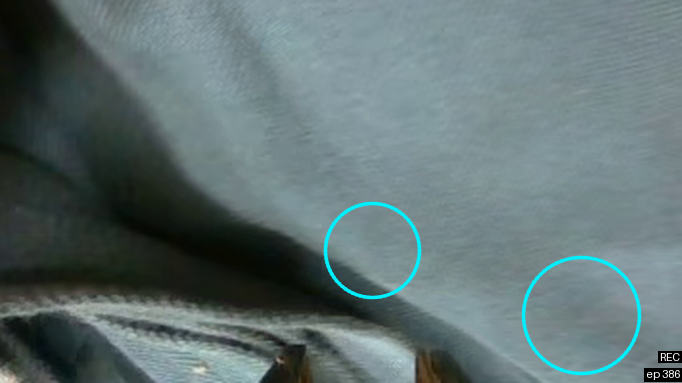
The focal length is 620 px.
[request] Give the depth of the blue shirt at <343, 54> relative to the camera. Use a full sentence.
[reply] The distance between the lens and the blue shirt at <343, 54> is 12.9 cm.
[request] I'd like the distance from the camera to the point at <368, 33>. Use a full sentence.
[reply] Relative to the camera, the point at <368, 33> sits at a depth of 12.8 cm.
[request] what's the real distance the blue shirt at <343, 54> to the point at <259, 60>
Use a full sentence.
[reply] The distance of the blue shirt at <343, 54> from the point at <259, 60> is about 1.8 cm.
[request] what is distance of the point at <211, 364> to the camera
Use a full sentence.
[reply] The distance between the lens and the point at <211, 364> is 15.3 cm.
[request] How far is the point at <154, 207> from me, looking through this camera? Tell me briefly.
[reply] The depth of the point at <154, 207> is 15.2 cm.
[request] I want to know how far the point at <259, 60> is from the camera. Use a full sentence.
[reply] The z-distance from the camera to the point at <259, 60> is 13.2 cm.
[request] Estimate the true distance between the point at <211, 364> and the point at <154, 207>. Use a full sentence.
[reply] Going straight from the point at <211, 364> to the point at <154, 207> covers 4.0 cm.
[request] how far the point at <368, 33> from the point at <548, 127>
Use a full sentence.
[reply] The actual distance between the point at <368, 33> and the point at <548, 127> is close to 4.3 cm.
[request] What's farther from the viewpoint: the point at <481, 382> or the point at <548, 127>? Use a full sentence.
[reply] When the point at <481, 382> and the point at <548, 127> are compared by camera distance, the farther is the point at <481, 382>.
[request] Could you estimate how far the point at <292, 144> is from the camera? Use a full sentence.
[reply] Seen from the camera, the point at <292, 144> lies at a depth of 14.0 cm.
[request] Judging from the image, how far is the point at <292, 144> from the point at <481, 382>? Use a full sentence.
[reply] The direct distance between the point at <292, 144> and the point at <481, 382> works out to 7.5 cm.
